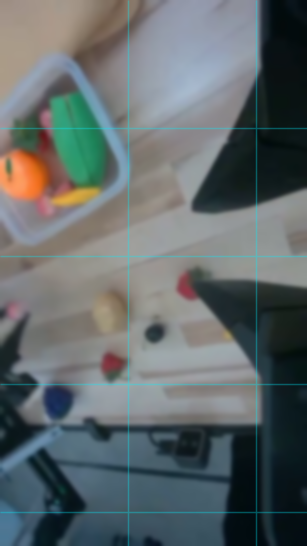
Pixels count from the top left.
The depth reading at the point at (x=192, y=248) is 0.309 metres.
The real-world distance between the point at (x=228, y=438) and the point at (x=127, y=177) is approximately 0.410 metres.
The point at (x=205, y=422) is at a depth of 0.419 metres.
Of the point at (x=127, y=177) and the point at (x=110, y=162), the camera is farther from the point at (x=110, y=162).
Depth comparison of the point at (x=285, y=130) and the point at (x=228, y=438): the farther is the point at (x=228, y=438).
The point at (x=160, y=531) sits 2.504 metres from the camera.
